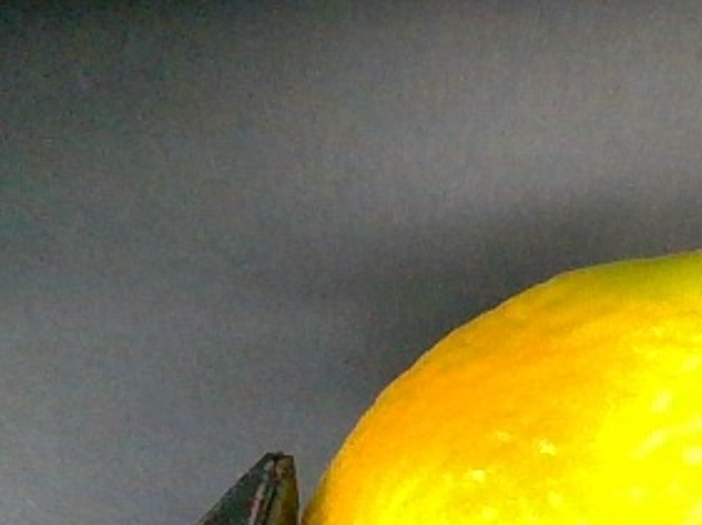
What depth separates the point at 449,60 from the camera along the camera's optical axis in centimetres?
18.1

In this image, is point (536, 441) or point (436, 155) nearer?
point (536, 441)

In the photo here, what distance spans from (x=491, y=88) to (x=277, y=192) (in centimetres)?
4.4

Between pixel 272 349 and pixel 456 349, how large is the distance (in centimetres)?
10.3

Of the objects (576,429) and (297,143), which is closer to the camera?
(576,429)

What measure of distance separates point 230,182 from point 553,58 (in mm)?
64

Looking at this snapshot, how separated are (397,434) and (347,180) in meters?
0.103

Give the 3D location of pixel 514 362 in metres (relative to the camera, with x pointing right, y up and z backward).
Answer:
(0.014, -0.009, -0.086)

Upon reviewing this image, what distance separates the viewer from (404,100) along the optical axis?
0.601 ft

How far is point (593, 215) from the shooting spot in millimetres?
178

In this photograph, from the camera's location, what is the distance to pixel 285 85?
0.613ft

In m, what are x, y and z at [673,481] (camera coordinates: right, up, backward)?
(0.025, -0.017, -0.075)

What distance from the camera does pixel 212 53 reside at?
0.620ft

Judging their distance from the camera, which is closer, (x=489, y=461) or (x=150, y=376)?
(x=489, y=461)

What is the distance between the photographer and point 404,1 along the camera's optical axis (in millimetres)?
181

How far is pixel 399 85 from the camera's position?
0.183 meters

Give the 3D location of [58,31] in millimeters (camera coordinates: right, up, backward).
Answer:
(-54, 43, -194)

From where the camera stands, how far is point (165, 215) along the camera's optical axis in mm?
193

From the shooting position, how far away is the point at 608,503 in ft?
0.245

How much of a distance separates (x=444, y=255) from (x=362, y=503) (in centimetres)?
10.1

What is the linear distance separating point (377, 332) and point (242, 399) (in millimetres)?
29
